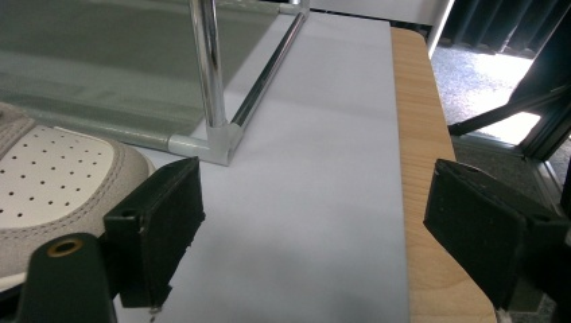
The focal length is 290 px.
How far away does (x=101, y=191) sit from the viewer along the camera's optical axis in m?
0.108

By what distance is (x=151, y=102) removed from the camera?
0.669 ft

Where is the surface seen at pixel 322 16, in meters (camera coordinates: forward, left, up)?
(0.352, -0.045, 0.174)

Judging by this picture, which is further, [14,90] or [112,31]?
[112,31]

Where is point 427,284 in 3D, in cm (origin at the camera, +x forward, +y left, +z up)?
(13.0, -6.4, -5.5)

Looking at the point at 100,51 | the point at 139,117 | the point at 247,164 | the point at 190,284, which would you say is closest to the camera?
the point at 190,284

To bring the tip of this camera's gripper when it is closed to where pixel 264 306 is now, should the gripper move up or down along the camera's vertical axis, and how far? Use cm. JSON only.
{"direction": "down", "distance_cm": 5.1}

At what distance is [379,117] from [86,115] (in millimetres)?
199

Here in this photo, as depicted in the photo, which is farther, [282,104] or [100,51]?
[100,51]

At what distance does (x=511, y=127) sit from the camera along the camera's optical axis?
1.111 meters

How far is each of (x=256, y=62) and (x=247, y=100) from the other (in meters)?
0.068

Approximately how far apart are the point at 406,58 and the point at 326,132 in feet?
0.540

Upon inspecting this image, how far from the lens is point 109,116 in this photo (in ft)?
0.622

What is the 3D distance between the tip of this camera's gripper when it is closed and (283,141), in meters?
0.076

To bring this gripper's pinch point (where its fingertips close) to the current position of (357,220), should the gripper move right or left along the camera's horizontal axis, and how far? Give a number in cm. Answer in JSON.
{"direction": "right", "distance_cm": 2.8}

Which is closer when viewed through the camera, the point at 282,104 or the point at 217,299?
the point at 217,299

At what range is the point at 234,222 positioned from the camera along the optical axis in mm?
141

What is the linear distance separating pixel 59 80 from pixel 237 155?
158 mm

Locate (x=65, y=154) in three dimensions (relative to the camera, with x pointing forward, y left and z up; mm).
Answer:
(113, 85, 3)

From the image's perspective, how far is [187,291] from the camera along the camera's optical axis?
11.7cm

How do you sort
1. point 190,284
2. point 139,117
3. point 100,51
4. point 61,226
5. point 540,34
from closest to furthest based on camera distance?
point 61,226 → point 190,284 → point 139,117 → point 100,51 → point 540,34

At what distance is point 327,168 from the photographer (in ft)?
0.563

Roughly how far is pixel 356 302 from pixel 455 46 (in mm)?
1807

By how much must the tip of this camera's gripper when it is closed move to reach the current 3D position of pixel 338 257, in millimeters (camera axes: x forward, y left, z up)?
(19, -15, -37)

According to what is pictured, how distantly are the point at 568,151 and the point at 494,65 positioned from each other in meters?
0.573

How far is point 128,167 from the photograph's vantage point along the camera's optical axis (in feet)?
0.392

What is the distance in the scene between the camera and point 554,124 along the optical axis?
0.960m
